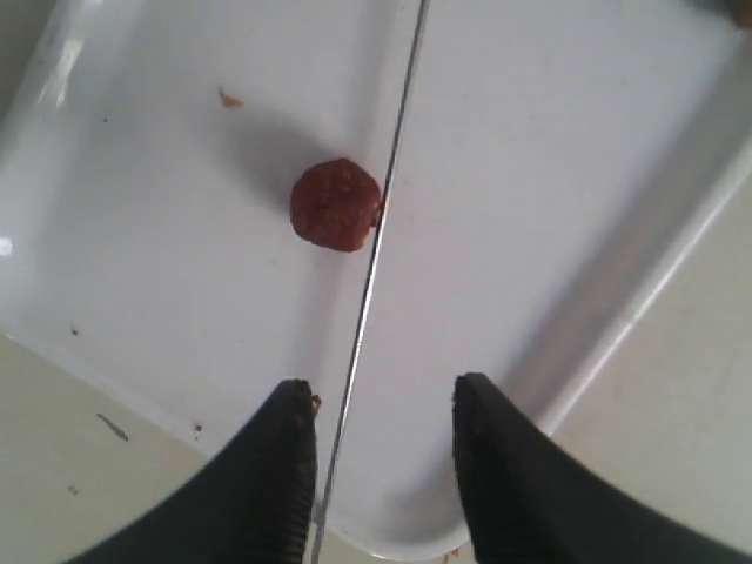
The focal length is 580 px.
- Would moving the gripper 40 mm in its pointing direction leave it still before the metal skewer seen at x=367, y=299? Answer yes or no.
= Yes
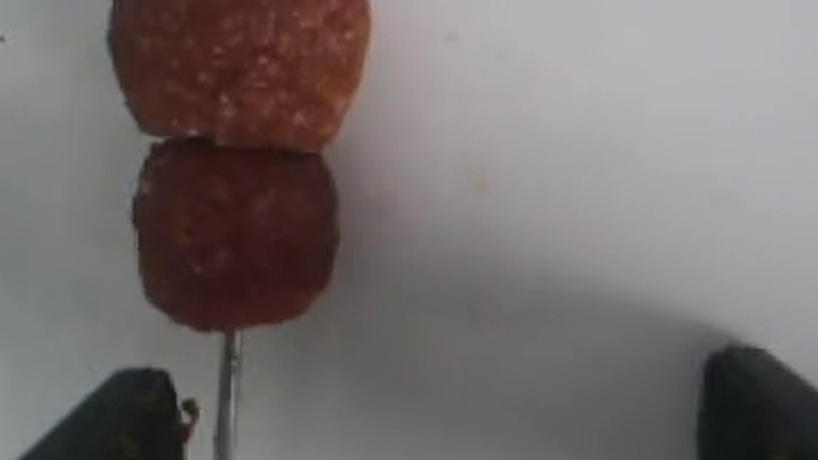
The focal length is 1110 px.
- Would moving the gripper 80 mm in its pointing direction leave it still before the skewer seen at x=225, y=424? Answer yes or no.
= No
